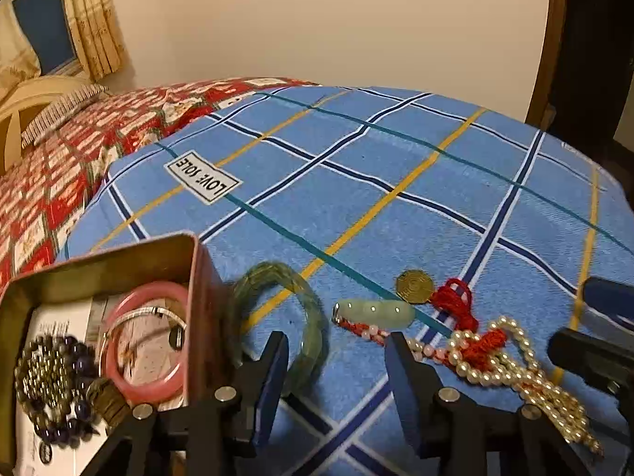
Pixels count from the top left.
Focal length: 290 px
1. Depth of the gold coin located at <415, 286> from the viewer?
A) 160 mm
B) 237 mm
C) 108 mm
D) 73 mm
A
2. I'm about to grab the gold coin located at <415, 286>. How wide is it?
A) 23 mm
B) 34 mm
A
